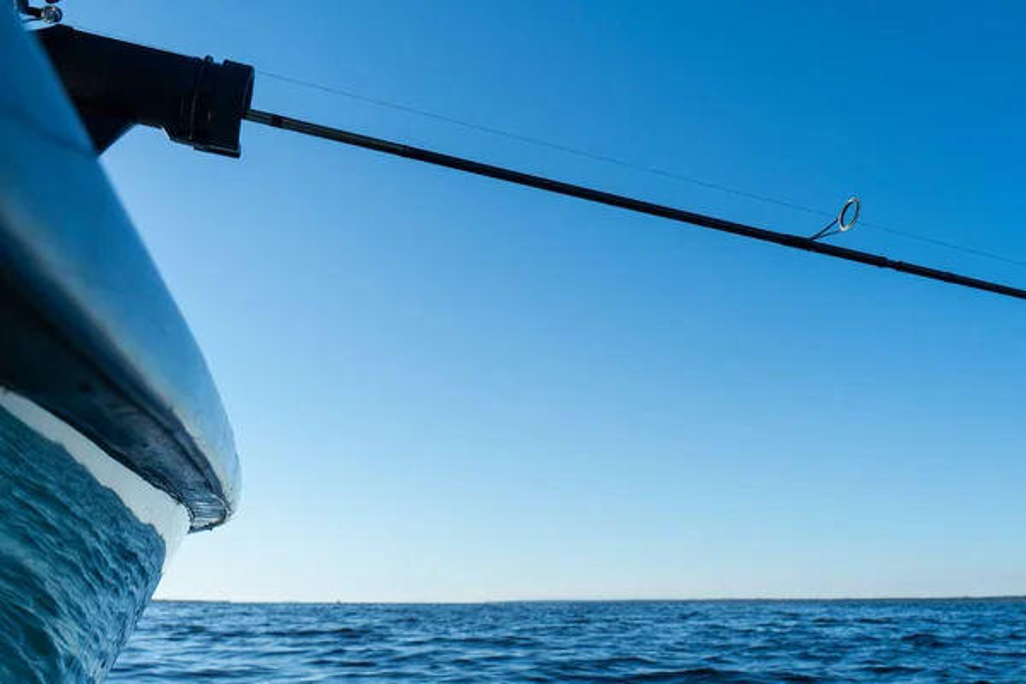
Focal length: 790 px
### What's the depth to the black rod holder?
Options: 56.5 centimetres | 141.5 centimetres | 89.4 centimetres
56.5 centimetres

